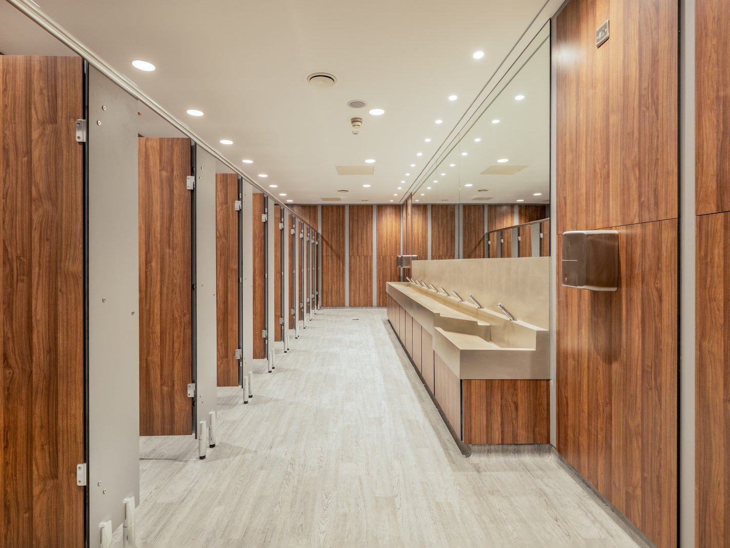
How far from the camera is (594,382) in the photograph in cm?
224

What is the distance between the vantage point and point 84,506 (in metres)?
1.63

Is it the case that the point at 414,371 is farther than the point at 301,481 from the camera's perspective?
Yes

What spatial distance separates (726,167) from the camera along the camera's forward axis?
141cm

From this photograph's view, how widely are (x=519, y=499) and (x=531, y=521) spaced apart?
0.20 m

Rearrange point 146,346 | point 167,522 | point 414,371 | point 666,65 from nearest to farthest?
point 666,65 < point 167,522 < point 146,346 < point 414,371

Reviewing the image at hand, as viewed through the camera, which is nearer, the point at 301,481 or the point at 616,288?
the point at 616,288

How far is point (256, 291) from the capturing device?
4.82 metres

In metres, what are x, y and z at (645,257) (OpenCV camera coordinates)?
(1.24, -0.07, 1.83)

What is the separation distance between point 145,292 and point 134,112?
133 centimetres

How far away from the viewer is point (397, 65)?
133 inches

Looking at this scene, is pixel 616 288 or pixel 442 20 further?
pixel 442 20

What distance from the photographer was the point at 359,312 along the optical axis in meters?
10.9

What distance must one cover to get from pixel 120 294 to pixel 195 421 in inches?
51.8

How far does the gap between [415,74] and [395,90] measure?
1.17 feet

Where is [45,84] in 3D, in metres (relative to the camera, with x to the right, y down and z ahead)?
(-1.24, -0.73, 1.61)

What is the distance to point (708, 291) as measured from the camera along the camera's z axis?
1497mm

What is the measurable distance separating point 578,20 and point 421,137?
119 inches

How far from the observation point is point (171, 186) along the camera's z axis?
280cm

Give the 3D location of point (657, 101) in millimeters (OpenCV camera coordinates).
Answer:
(1219, -718, 1733)

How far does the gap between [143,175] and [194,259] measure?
0.69 metres

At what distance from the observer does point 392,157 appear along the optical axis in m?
6.43

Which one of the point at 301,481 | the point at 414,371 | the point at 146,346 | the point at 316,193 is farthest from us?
the point at 316,193
